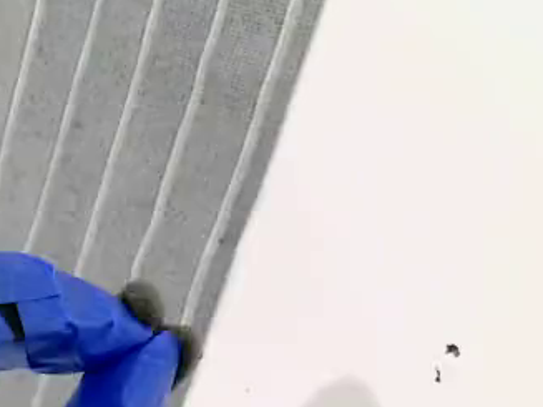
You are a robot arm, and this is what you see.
Looking at point 35,231 and point 533,216, the one further back is point 35,231.
The z-distance from the camera to point 347,404 is 21.1 cm.
The z-distance from the camera to point 193,311 is 23.0 cm.
